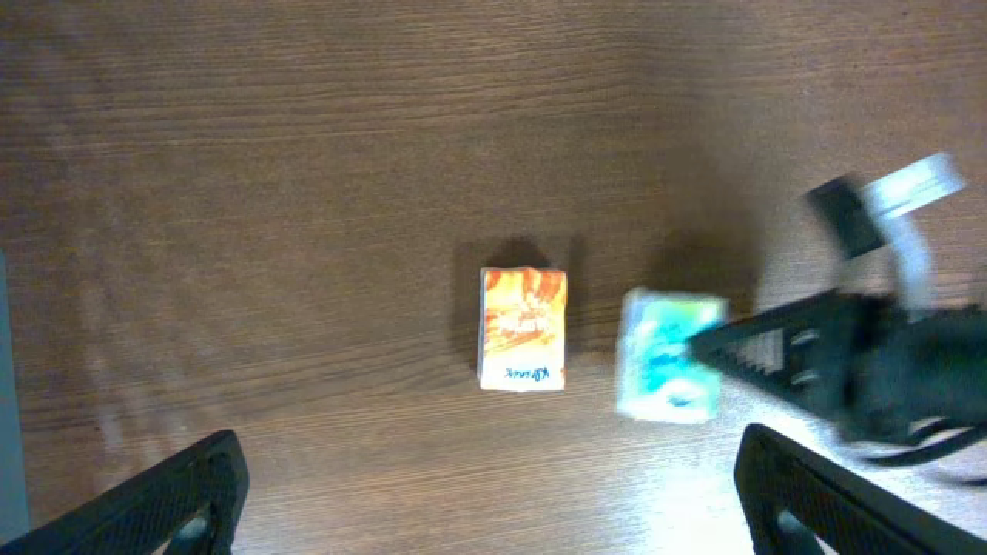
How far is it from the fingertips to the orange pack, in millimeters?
213 millimeters
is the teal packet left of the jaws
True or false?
False
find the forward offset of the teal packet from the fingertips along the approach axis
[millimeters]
179 millimeters
